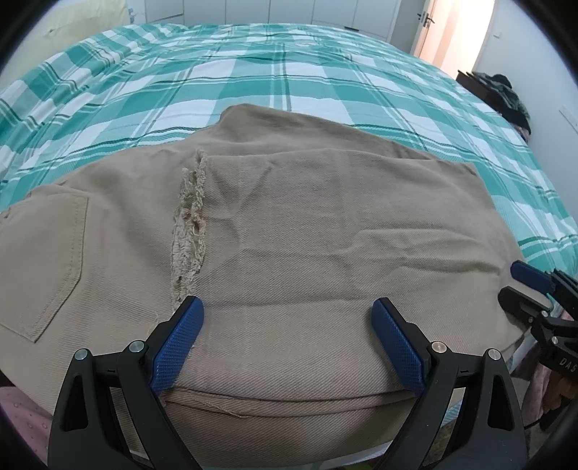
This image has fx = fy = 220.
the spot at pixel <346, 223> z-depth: 13 cm
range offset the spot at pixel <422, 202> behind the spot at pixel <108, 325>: 6 cm
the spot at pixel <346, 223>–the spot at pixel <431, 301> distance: 7 cm
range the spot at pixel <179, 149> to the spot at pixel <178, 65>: 38 cm
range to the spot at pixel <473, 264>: 12 cm
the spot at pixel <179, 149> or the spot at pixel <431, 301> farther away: the spot at pixel <179, 149>
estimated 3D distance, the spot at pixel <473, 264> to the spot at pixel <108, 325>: 24 cm
